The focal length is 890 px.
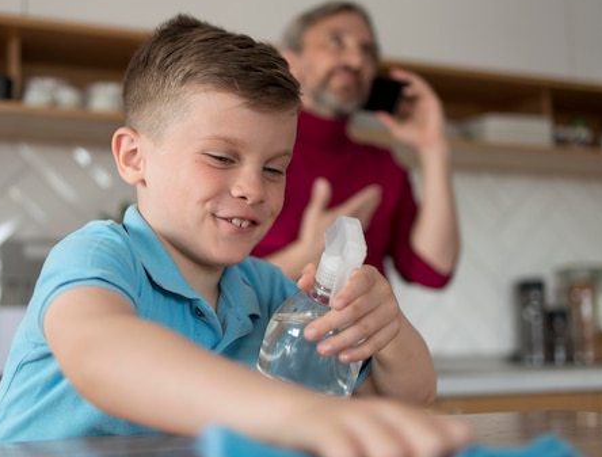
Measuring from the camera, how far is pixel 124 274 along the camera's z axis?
0.81m

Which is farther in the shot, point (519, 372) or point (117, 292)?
point (519, 372)

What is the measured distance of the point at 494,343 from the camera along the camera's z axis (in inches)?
112

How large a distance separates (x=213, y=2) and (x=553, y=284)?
4.83ft

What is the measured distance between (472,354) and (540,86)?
2.83 ft

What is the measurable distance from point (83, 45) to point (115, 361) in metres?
1.85

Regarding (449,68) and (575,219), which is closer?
(449,68)

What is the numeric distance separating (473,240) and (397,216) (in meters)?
0.78

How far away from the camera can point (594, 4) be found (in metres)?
2.86

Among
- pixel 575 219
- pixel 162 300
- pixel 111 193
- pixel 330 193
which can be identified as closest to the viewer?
pixel 162 300

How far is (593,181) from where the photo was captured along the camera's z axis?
3.10 m

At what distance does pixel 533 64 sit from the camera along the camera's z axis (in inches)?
107

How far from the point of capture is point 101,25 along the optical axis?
2.20 meters

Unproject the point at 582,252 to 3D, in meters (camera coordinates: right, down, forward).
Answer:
(0.97, 0.08, 3.05)

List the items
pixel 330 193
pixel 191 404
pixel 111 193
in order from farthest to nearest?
pixel 111 193
pixel 330 193
pixel 191 404

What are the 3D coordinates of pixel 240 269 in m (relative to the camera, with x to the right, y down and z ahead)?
(-0.08, 0.05, 1.11)

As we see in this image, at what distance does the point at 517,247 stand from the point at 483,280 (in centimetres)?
17

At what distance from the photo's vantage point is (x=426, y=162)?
7.00 ft

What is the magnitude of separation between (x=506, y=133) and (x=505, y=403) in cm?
86

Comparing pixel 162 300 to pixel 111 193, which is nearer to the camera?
pixel 162 300

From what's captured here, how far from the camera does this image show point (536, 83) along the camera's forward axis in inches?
107

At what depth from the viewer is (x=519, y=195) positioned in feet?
9.68

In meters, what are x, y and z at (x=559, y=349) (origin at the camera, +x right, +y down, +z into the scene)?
(0.79, 0.37, 2.71)
